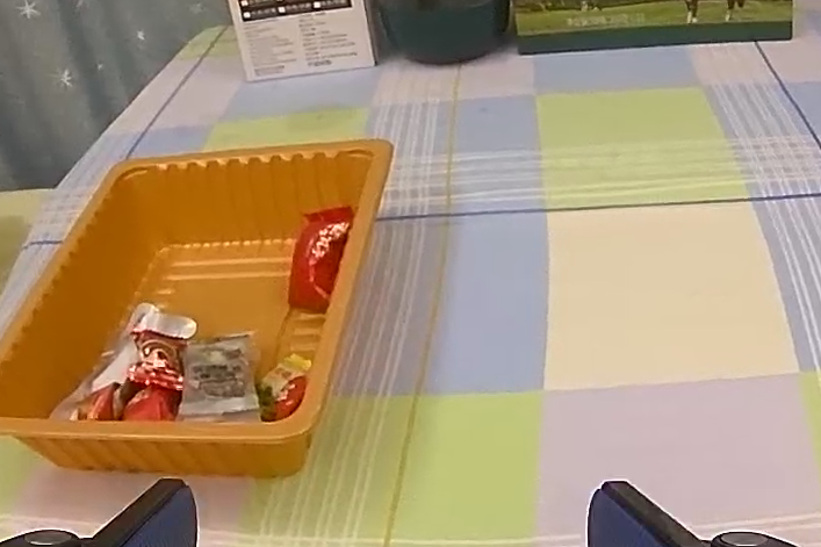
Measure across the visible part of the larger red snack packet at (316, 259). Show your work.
True size ≈ 6.5 cm
Opposite edges: (303, 309), (330, 209)
Size in pixels = √((330 - 303)² + (309 - 209)²) = 104 px
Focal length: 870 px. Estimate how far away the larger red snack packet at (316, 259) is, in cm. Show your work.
Distance from the camera = focal length · true size / size in pixels = 870 · 6.5 / 104 = 54.4 cm
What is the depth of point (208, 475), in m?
0.463
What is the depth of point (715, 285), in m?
0.516
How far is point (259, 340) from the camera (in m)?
0.549
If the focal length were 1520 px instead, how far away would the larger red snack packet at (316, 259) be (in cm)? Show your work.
Distance from the camera = focal length · true size / size in pixels = 1520 · 6.5 / 104 = 95.0 cm
